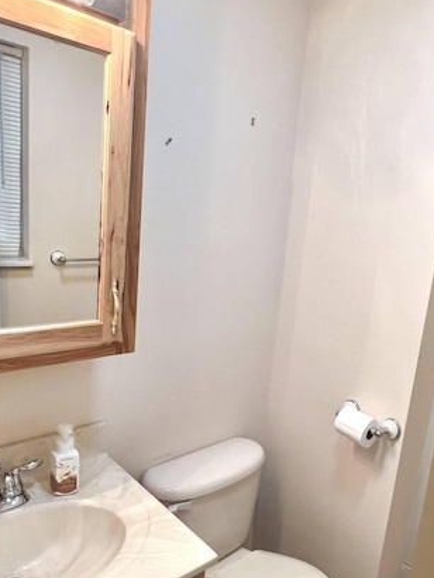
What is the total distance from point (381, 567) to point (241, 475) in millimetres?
547

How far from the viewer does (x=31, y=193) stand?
3.79 ft

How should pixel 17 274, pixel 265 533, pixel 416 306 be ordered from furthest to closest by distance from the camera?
pixel 265 533 → pixel 416 306 → pixel 17 274

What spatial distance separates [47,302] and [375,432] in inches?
38.9

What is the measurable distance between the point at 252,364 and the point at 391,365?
0.52 metres

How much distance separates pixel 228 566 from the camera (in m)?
1.49

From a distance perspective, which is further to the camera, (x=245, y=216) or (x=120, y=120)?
(x=245, y=216)

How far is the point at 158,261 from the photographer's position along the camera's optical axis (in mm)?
1443

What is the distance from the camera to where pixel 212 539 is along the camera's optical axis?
1.52 meters

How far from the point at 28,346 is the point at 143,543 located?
498mm

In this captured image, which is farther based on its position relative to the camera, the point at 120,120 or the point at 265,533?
the point at 265,533

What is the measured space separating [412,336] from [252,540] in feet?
3.69

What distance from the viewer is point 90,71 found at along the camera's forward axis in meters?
1.15

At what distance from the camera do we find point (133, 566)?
1.02 meters

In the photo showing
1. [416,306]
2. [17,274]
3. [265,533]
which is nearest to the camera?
[17,274]

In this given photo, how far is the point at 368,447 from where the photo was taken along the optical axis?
149cm

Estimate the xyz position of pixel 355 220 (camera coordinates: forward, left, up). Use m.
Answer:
(1.52, -0.44, 0.21)

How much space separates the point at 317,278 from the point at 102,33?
932 millimetres

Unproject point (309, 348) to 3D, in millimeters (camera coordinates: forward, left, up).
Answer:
(1693, -331, -214)

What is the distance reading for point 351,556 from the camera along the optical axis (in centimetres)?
158

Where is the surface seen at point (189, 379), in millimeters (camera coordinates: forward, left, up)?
(1594, 76, -296)

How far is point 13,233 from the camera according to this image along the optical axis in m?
1.15
